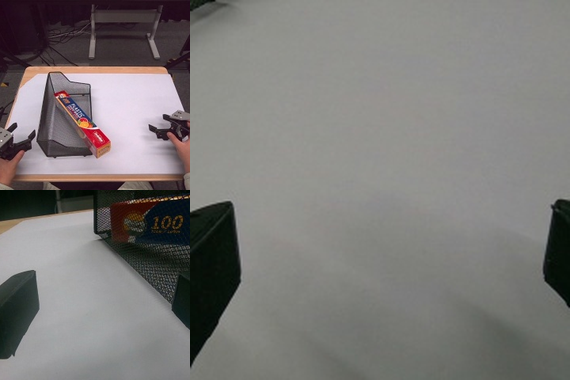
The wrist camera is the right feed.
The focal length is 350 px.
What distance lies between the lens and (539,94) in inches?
7.97

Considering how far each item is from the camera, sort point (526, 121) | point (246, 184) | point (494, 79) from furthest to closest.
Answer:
point (494, 79), point (526, 121), point (246, 184)

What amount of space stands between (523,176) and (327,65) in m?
0.15

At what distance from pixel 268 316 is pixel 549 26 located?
264mm

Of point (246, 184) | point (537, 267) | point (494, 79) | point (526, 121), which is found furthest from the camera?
point (494, 79)

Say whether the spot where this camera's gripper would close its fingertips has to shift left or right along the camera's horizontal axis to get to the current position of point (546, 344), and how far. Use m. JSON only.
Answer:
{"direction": "right", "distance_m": 0.053}

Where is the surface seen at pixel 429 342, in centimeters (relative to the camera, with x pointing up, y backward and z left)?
(-5.2, -11.8, -1.7)

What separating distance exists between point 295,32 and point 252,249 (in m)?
0.20

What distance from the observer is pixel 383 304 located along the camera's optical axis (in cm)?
12.7

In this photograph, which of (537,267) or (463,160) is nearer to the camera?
(537,267)

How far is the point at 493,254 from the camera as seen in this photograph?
0.14m

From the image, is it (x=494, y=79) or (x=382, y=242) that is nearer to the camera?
(x=382, y=242)

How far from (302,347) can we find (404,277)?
0.145ft

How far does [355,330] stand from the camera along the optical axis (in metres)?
0.12

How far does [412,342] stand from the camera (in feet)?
0.39

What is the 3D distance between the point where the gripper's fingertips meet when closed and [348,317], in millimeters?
43

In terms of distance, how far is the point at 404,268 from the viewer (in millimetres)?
135

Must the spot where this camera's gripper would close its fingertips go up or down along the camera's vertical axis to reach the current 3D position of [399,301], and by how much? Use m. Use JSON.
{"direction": "down", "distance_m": 0.035}

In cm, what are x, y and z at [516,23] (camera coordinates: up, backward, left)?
(12.3, -25.9, -10.1)

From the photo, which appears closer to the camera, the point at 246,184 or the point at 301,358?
the point at 301,358

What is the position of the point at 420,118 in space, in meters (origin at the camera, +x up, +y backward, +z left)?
(0.040, -0.193, -0.022)

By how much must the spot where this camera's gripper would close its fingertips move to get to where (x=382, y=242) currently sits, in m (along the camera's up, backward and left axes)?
(-0.015, -0.030, 0.002)

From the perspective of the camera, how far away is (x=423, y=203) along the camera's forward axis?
15.5cm

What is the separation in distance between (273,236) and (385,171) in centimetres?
6.1

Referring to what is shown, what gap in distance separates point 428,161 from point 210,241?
0.12 m

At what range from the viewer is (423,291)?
129 mm

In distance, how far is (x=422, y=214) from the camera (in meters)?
0.15
